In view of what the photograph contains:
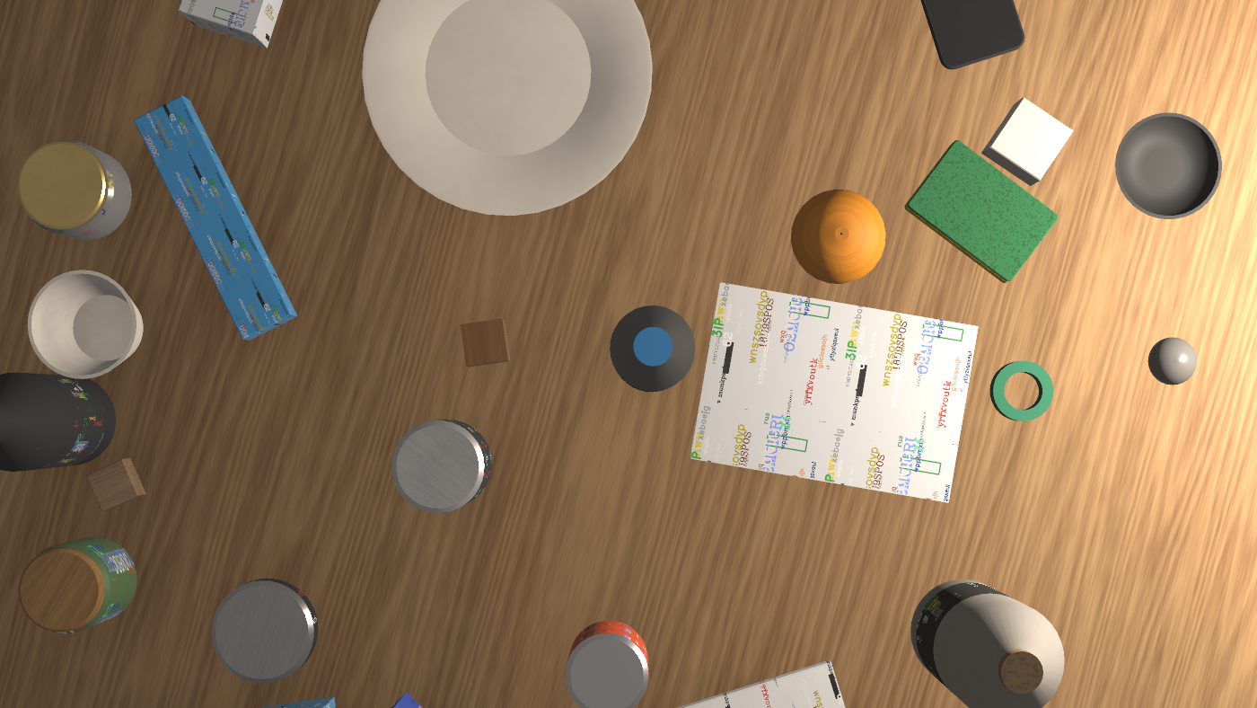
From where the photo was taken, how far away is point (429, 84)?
2031 millimetres

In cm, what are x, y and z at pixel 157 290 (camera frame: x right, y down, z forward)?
(-39.7, -5.3, 203.3)

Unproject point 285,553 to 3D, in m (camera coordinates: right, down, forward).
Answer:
(-0.288, 0.168, 2.027)

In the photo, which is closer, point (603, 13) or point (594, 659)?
point (594, 659)

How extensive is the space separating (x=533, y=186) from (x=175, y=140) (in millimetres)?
299

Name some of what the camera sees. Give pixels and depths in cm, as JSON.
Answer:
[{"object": "plate", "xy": [507, 96], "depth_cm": 203.1}, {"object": "block", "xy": [485, 342], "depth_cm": 199.5}]

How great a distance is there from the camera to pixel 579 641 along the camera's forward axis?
192.4 centimetres

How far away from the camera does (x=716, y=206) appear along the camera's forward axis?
6.668 feet

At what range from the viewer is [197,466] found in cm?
202.9

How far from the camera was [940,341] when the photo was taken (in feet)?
6.585

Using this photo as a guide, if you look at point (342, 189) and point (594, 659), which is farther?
point (342, 189)

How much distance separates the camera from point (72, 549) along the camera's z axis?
191.0 centimetres

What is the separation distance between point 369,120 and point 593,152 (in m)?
0.192

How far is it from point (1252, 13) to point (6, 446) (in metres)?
1.079

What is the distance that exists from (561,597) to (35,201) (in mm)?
540

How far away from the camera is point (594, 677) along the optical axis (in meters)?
1.903

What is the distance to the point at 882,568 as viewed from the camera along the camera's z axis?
202.5 cm

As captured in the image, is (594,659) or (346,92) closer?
(594,659)
